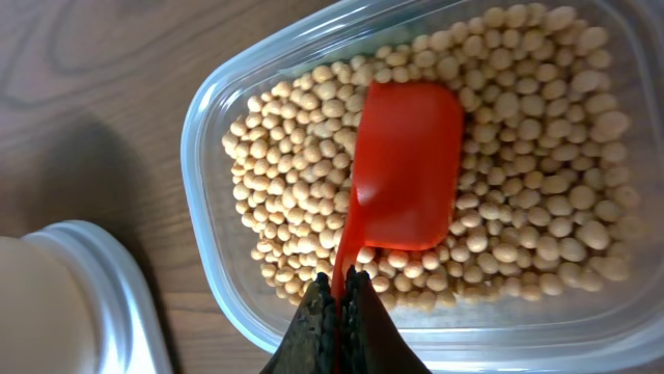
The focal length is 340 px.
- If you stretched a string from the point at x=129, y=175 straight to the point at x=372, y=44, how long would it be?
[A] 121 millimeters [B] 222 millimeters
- B
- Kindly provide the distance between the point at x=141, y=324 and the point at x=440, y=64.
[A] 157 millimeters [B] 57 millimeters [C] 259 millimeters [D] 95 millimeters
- C
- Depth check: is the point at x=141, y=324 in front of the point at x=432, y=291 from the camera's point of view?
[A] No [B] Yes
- A
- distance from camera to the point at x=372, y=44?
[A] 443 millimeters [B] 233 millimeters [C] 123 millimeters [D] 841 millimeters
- C
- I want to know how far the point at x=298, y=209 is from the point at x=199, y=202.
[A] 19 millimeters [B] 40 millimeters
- B
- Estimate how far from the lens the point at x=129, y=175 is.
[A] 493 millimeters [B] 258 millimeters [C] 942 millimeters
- B
